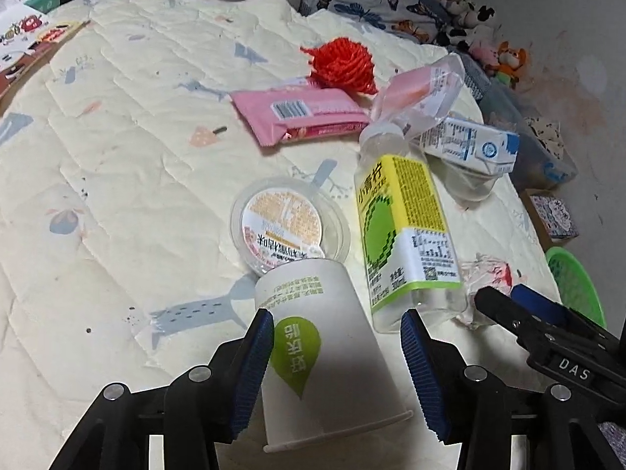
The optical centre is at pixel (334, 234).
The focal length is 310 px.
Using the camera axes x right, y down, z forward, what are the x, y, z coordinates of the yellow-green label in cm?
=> (3.8, -0.5, 17.4)
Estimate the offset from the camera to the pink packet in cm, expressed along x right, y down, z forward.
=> (-3.1, -10.3, 23.3)
